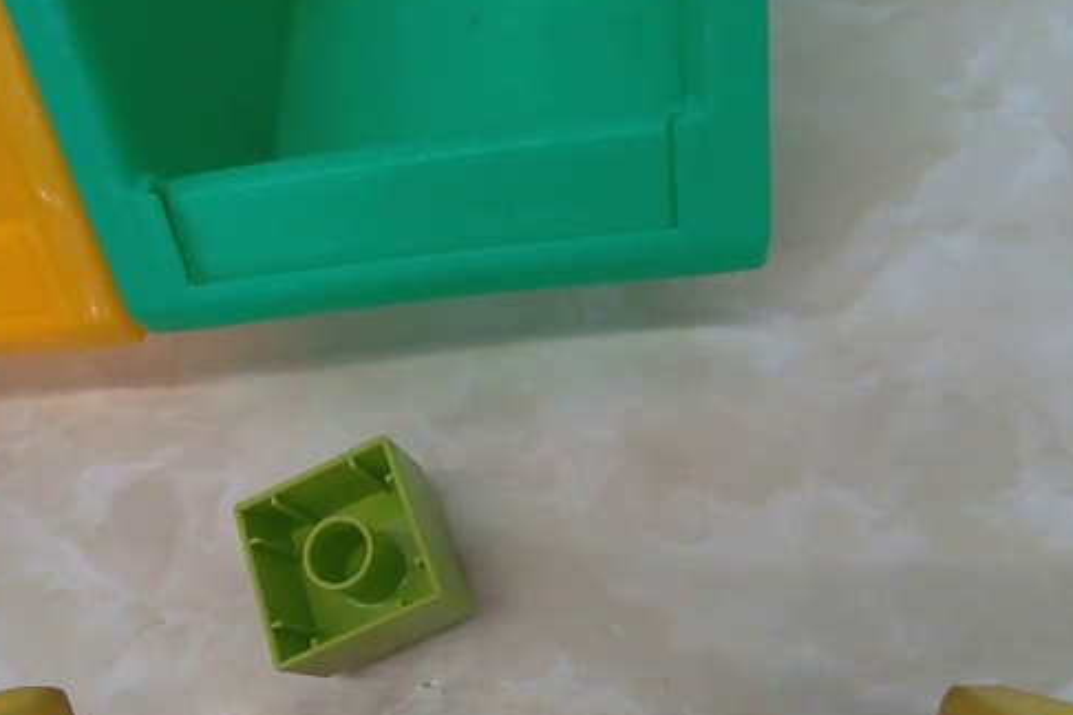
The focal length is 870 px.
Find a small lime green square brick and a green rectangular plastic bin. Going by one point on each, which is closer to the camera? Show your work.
Small lime green square brick: pixel (356, 572), depth ≈ 16.3 cm
Green rectangular plastic bin: pixel (341, 87), depth ≈ 21.6 cm
Compare the depths: 16.3 < 21.6
Closer to the camera: small lime green square brick
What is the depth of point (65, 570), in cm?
19.0
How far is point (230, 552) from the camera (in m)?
0.182
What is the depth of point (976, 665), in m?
0.141
